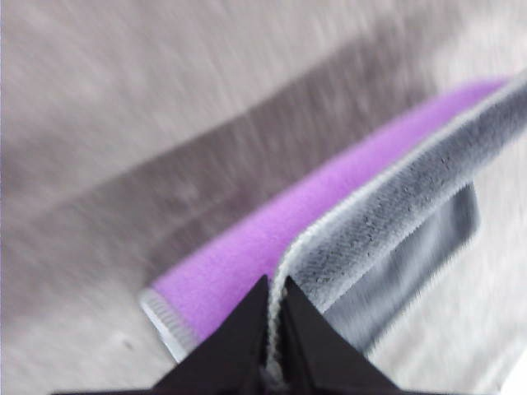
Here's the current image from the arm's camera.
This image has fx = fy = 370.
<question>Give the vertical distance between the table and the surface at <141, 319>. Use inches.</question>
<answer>Its height is 0.0 inches.</answer>
